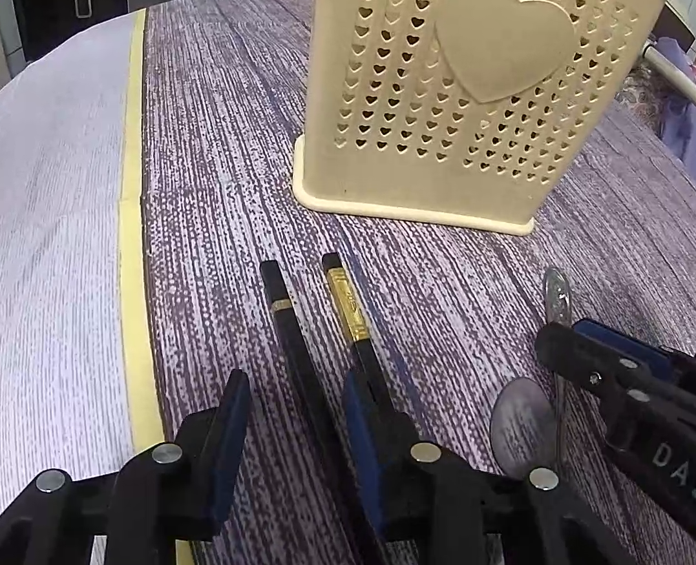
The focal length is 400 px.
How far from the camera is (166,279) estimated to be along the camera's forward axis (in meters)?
0.142

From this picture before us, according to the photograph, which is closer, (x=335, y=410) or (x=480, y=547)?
(x=480, y=547)

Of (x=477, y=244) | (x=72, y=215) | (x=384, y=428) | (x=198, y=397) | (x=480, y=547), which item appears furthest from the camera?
(x=477, y=244)

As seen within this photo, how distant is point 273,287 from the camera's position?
0.491ft

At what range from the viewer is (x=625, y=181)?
277mm

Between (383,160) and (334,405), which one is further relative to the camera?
(383,160)

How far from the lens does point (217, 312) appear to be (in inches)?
5.46

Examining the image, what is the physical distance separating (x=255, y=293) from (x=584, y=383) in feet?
0.410

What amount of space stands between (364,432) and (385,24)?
12.1 centimetres

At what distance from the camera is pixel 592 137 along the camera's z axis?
31.2 centimetres

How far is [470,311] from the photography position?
0.533 ft

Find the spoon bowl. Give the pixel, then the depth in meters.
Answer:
[521, 432], 0.134 meters

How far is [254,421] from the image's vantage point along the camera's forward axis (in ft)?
0.391

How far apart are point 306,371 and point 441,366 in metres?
0.050

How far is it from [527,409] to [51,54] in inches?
17.77

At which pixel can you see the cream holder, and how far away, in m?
(463, 90), 0.131 m

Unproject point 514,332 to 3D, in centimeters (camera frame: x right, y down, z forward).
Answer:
(7.3, 2.2, 16.1)

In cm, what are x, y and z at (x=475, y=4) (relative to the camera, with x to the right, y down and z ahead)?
(4.5, -8.9, 10.1)

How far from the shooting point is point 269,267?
0.509 ft
